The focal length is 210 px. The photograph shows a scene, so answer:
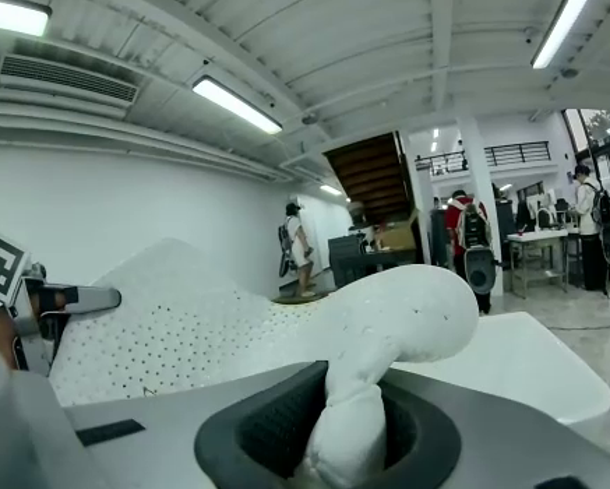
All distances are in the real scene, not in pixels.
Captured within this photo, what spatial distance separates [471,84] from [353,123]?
175.5 cm

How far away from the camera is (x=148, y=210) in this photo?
2274 millimetres

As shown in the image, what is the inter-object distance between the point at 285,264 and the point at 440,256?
244.7 cm

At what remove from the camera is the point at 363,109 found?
102.86 inches

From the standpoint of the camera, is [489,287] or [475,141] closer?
[489,287]

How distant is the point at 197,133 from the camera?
263.1 centimetres

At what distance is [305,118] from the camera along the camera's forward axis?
7.256 ft

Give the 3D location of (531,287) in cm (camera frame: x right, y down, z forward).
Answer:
(307.0, 56.0, 187.9)

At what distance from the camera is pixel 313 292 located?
3.593 meters

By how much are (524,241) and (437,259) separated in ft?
3.933

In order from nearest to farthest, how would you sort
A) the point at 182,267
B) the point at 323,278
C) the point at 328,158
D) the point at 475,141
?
the point at 182,267 < the point at 475,141 < the point at 328,158 < the point at 323,278

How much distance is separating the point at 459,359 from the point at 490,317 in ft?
1.346

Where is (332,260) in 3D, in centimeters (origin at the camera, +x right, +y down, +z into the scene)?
(44.8, 26.1, 339.6)

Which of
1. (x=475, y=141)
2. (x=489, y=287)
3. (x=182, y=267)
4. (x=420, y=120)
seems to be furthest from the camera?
(x=420, y=120)

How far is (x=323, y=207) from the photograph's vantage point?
585.5 cm

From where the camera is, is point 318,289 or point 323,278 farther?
point 323,278

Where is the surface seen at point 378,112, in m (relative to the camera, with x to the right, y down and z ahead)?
(1.000, -1.924, 2.660)

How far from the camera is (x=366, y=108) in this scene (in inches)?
101.86

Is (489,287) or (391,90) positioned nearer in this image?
(489,287)

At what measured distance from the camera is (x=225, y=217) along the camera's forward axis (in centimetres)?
323.7

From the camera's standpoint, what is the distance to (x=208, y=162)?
9.367 feet

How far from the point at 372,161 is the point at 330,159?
772 mm

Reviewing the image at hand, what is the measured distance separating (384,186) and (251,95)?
2931 mm
